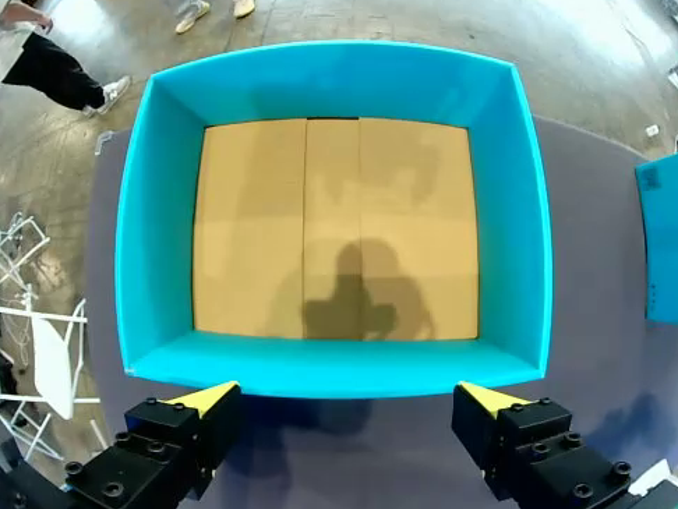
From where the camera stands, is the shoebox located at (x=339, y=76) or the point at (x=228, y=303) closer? shoebox located at (x=339, y=76)
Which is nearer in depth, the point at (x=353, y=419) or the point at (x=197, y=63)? point at (x=197, y=63)
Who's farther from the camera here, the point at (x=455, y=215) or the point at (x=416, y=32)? point at (x=416, y=32)
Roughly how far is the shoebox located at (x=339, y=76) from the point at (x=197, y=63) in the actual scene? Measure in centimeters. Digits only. 14.5
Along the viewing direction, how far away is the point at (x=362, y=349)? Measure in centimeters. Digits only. 29.4
